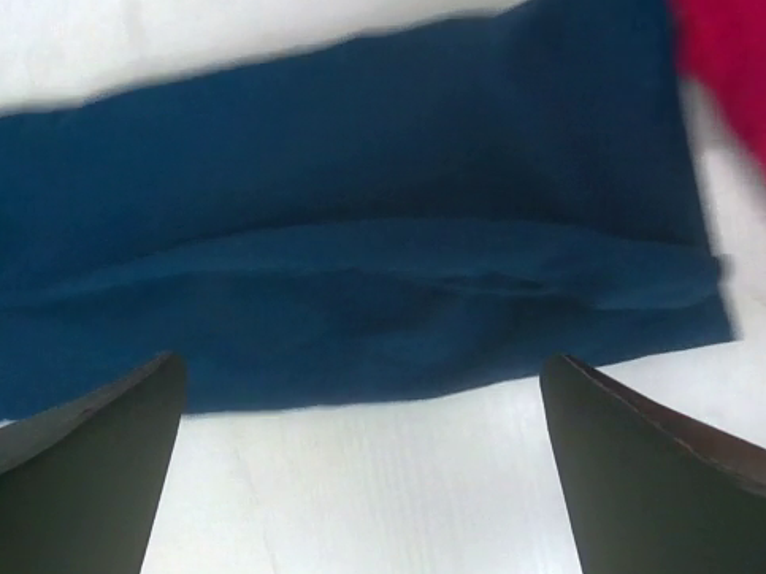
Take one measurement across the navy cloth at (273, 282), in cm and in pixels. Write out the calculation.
Real size ≈ 17.3 cm
Endpoints: (231, 70), (298, 404)
Size in pixels = sqrt((298 - 231)^2 + (404 - 70)^2) = 341 px
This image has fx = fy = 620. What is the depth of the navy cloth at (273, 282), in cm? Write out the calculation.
Distance = focal length * real size / size in pixels = 620 * 17.3 / 341 = 31.5 cm
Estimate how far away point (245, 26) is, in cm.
29.7
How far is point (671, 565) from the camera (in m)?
0.087
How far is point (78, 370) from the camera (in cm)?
37.1
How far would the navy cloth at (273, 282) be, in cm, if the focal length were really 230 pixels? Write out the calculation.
Distance = focal length * real size / size in pixels = 230 * 17.3 / 341 = 11.7 cm
